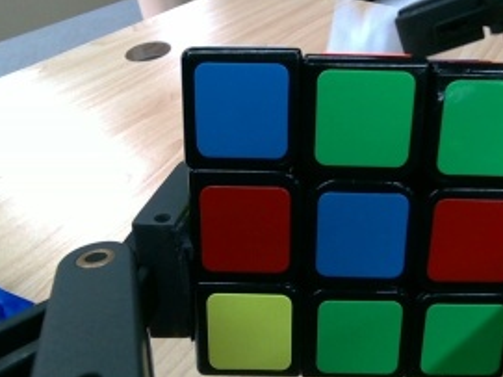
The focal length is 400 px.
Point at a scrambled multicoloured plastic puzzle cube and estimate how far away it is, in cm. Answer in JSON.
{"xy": [362, 156], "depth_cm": 7.1}
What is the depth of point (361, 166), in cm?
7.2
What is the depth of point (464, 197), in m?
0.073
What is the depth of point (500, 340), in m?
0.079
